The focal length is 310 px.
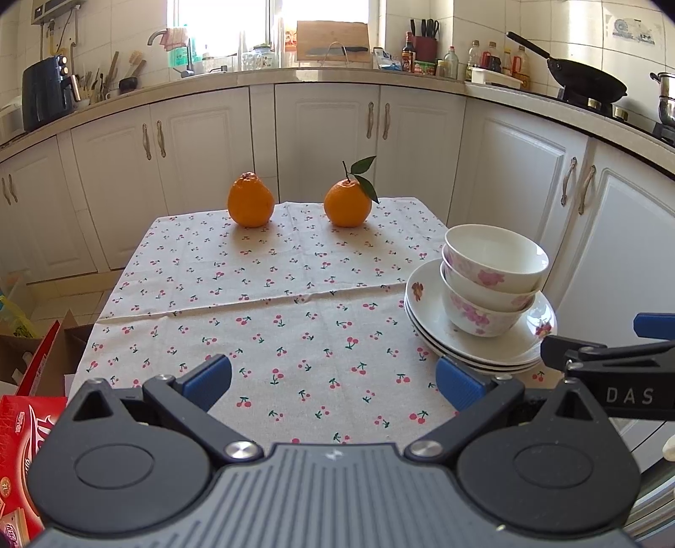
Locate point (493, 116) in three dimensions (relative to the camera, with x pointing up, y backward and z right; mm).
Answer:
(607, -918, 581)

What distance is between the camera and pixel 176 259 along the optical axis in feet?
1.48

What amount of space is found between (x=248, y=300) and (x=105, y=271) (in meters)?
1.27

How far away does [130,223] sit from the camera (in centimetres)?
110.5

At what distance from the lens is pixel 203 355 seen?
0.31 meters

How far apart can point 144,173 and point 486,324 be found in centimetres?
123.1

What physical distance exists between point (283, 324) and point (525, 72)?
169.6cm

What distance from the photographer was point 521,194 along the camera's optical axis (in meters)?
0.88

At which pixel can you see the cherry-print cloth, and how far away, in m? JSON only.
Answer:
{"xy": [274, 304], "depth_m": 0.378}

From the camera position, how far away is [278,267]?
1.455 ft

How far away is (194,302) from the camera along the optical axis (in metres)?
0.37

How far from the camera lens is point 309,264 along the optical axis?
45.0 cm

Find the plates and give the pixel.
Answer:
(426, 312)

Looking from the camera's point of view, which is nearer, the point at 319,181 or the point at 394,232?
the point at 394,232

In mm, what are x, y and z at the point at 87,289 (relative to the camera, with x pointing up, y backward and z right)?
(-30, -1217, -1234)

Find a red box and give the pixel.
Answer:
(25,443)

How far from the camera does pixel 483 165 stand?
105.8 cm

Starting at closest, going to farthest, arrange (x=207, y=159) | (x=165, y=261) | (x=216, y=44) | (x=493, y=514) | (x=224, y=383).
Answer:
(x=493, y=514) → (x=224, y=383) → (x=165, y=261) → (x=207, y=159) → (x=216, y=44)

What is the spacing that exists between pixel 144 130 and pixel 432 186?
1.20m
